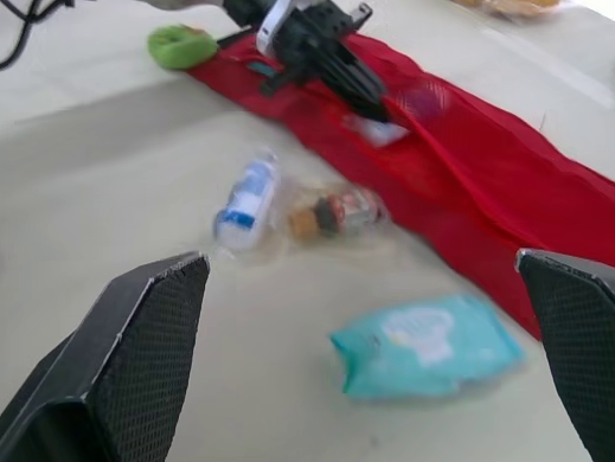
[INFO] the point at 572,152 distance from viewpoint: 39.5 centimeters
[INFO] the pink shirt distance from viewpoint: not found
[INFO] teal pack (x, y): 424,344
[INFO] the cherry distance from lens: no cherry in this image
